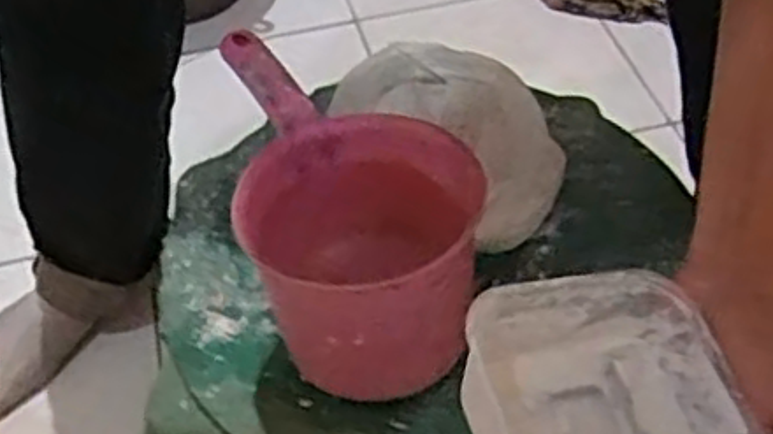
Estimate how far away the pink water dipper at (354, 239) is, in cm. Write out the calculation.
Edge pixels: (229, 35), (432, 385)
Actual span ≈ 25.8 cm
Span in pixels = sqrt((432 - 229)^2 + (385 - 35)^2) = 405 px
Focal length ≈ 990 px
Distance = focal length * actual span / span in pixels = 990 * 25.8 / 405 = 63.1 cm
